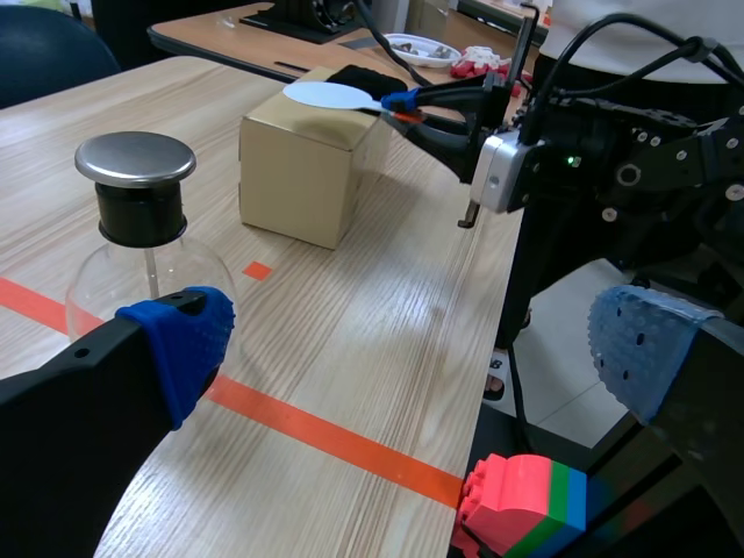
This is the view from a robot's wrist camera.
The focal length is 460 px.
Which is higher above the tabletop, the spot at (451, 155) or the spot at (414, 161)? The spot at (451, 155).
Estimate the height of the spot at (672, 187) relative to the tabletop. About 14.5 centimeters.
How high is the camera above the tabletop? About 26.4 centimeters.
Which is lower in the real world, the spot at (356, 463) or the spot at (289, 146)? The spot at (356, 463).
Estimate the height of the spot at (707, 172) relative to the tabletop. About 16.3 centimeters.
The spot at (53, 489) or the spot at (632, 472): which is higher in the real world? The spot at (53, 489).
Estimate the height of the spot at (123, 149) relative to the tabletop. About 15.3 centimeters.
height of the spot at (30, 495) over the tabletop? About 19.3 centimeters.
